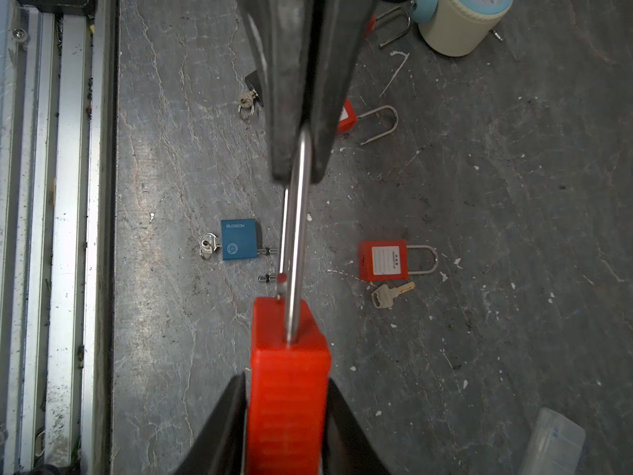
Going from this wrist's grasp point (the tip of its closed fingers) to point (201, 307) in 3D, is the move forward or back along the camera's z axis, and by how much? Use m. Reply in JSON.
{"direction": "forward", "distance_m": 0.161}

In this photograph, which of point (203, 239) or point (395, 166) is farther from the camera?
point (395, 166)

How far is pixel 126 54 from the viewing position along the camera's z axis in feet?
0.846

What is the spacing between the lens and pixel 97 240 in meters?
0.235

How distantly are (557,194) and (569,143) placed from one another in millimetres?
69

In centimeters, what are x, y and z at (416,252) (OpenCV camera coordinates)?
(11.1, 1.6, 32.1)

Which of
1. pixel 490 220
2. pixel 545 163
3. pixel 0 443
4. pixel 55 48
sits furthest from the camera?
pixel 545 163

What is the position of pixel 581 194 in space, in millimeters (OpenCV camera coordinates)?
(334, -51, 389)

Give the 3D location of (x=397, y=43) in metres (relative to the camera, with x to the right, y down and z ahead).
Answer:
(0.097, -0.223, 0.343)

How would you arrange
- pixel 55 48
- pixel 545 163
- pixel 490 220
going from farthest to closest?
pixel 545 163, pixel 490 220, pixel 55 48

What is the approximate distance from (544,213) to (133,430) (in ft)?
1.673

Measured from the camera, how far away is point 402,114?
0.334 meters

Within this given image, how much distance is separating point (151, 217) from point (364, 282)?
9.09 inches

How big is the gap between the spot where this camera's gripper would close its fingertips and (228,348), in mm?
188

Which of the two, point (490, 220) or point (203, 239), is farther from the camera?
point (490, 220)

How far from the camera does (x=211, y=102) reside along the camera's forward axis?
276 mm

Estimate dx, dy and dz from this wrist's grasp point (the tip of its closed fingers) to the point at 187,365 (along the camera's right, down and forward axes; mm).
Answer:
(-112, 66, 153)

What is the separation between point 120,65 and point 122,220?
0.506 ft

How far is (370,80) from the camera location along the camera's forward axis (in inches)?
12.91

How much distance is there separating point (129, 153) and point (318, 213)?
0.202 meters

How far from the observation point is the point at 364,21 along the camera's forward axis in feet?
0.204

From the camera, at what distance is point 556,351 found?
1.168ft

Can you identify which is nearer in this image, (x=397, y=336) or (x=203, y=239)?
(x=203, y=239)

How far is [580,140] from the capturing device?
398 millimetres

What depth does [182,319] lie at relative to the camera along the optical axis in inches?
9.80

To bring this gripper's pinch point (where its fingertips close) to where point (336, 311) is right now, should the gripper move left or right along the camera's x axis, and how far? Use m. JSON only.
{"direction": "right", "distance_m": 0.032}

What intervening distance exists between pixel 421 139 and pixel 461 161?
0.187 feet
